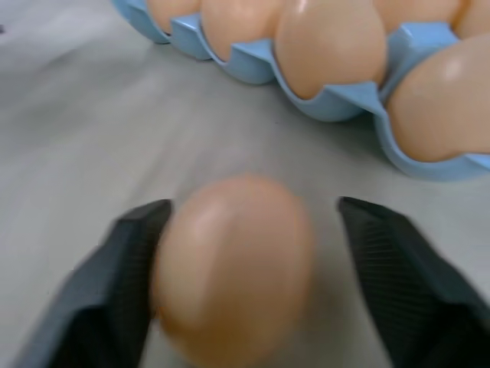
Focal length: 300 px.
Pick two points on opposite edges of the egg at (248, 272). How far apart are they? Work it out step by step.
Real span ≈ 4.1 cm
Edge pixels: (154, 267), (311, 276)
Apparent span = √((311 − 154)² + (276 − 267)²) = 157 px
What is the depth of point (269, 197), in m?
0.082
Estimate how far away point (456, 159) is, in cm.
9.1
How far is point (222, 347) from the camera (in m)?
0.067
